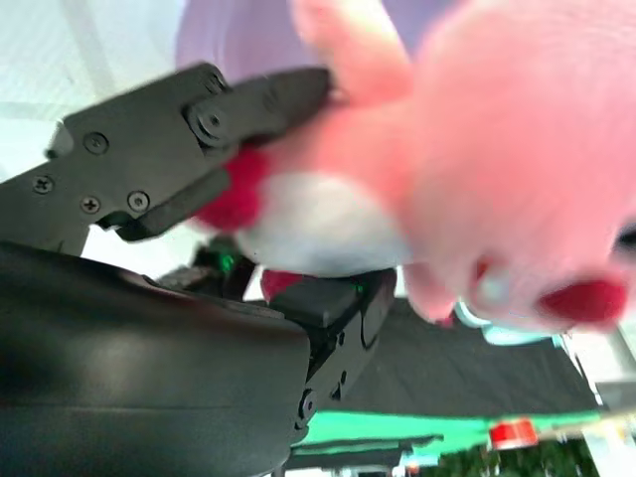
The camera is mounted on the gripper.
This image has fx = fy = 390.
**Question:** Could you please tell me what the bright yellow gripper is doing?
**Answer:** The gripper is actually black, and it is holding a plush toy.

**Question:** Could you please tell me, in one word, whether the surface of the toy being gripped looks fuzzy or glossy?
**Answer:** Fuzzy

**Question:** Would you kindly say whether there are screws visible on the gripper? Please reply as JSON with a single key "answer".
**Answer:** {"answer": "yes"}

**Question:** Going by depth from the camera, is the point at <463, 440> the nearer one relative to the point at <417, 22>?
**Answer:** nope

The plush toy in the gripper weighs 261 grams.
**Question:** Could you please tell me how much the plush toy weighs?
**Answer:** The plush toy weighs 261 grams.

